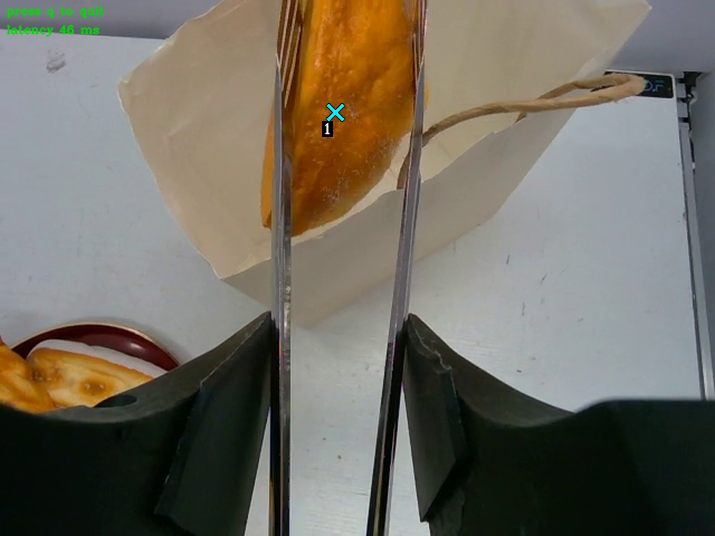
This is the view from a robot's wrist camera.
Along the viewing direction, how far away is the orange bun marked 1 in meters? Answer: 0.154
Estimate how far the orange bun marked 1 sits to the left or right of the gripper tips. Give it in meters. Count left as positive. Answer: +0.002
